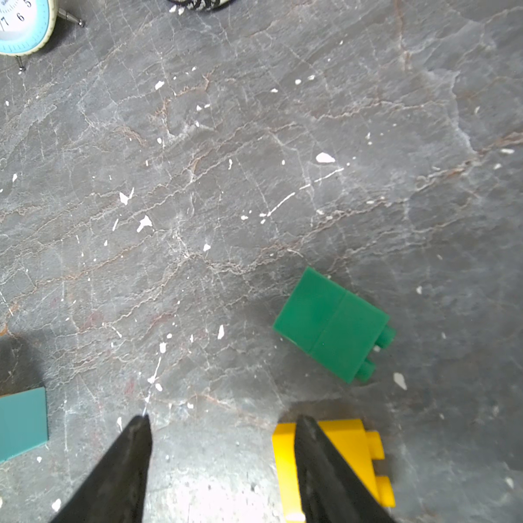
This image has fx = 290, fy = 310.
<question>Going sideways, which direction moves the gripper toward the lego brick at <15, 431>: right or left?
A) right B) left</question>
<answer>B)</answer>
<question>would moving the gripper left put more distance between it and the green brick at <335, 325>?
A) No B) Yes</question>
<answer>B)</answer>
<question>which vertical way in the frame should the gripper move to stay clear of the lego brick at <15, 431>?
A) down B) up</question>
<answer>B)</answer>
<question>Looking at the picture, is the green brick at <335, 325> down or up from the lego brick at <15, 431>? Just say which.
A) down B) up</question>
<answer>B)</answer>
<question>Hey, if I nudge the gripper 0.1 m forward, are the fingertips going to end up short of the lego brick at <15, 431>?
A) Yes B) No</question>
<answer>B)</answer>
